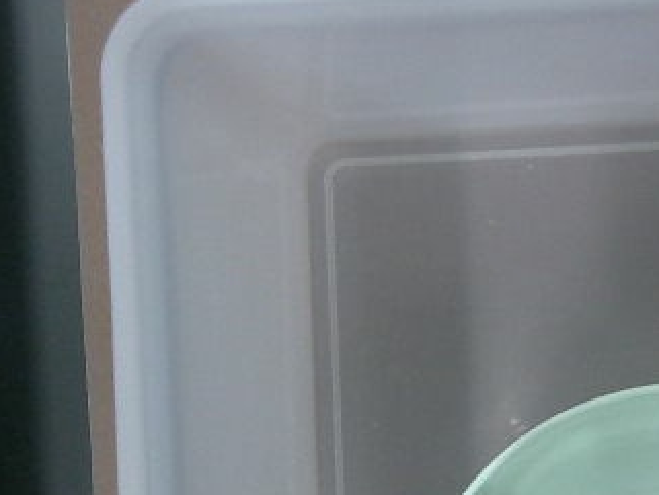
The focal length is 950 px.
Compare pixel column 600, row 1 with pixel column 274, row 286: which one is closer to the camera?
pixel column 600, row 1
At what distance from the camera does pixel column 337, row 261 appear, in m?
approx. 0.256 meters
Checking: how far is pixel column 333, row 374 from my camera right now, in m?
approx. 0.256 meters
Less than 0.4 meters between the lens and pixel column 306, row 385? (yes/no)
yes
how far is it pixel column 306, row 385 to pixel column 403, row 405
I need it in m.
approx. 0.026 meters
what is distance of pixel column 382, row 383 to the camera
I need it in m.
approx. 0.253 meters
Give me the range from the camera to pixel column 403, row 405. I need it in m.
approx. 0.252 meters
